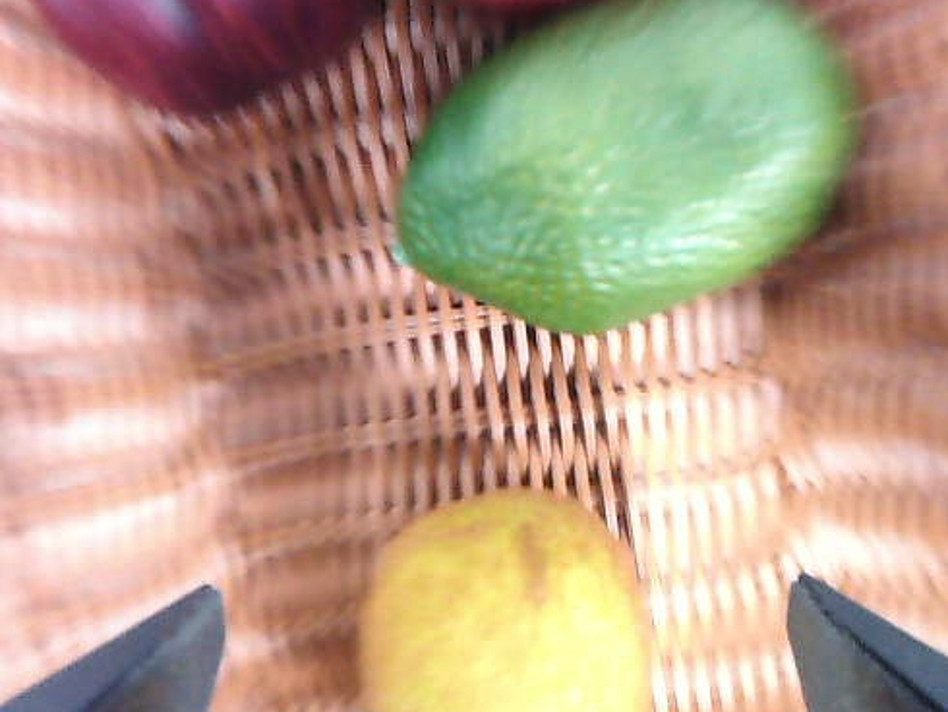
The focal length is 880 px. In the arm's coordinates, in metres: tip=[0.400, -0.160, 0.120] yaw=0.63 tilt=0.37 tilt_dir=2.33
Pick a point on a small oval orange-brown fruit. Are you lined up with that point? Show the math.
Small oval orange-brown fruit: pixel (505, 664)
Spot straight below the gripper: (525, 562)
Error right in the picture: about -0.004 m
Error up in the picture: about -0.018 m
Picture right, in the arm's axes = (cos(yaw), sin(yaw)) = (cos(0.63), sin(0.63)) = (0.808, 0.589)
Picture up, in the arm's axes = (-sin(yaw), cos(yaw)) = (-0.589, 0.808)
Move = error right * picture right + error up * picture up = -0.004 * (0.808, 0.589) + (-0.018) * (-0.589, 0.808) = (0.007, -0.017) m
Target = tip + move = (0.400, -0.160) + (0.007, -0.017) = (0.407, -0.177) m
Length of the move = sqrt(0.007^2 + (-0.017)^2) = 0.018 m
Lined up (within 0.02 m)? 0.018 < 0.02, so yes
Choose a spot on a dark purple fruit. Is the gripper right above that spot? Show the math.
Dark purple fruit: pixel (188, 8)
Spot straight below the gripper: (525, 562)
Error right in the picture: about -0.056 m
Error up in the picture: about 0.094 m
Picture right, in the arm's axes = (cos(yaw), sin(yaw)) = (cos(0.63), sin(0.63)) = (0.808, 0.589)
Picture up, in the arm's axes = (-sin(yaw), cos(yaw)) = (-0.589, 0.808)
Move = error right * picture right + error up * picture up = -0.056 * (0.808, 0.589) + 0.094 * (-0.589, 0.808) = (-0.101, 0.043) m
Target = tip + move = (0.400, -0.160) + (-0.101, 0.043) = (0.299, -0.117) m
Length of the move = sqrt((-0.101)^2 + 0.043^2) = 0.110 m
Lined up (within 0.02 m)? 0.110 >= 0.02, so no
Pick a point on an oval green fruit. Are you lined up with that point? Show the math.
Oval green fruit: pixel (629, 155)
Spot straight below the gripper: (525, 562)
Error right in the picture: about 0.018 m
Error up in the picture: about 0.069 m
Picture right, in the arm's axes = (cos(yaw), sin(yaw)) = (cos(0.63), sin(0.63)) = (0.808, 0.589)
Picture up, in the arm's axes = (-sin(yaw), cos(yaw)) = (-0.589, 0.808)
Move = error right * picture right + error up * picture up = 0.018 * (0.808, 0.589) + 0.069 * (-0.589, 0.808) = (-0.026, 0.066) m
Target = tip + move = (0.400, -0.160) + (-0.026, 0.066) = (0.374, -0.094) m
Length of the move = sqrt((-0.026)^2 + 0.066^2) = 0.071 m
Lined up (within 0.02 m)? 0.071 >= 0.02, so no
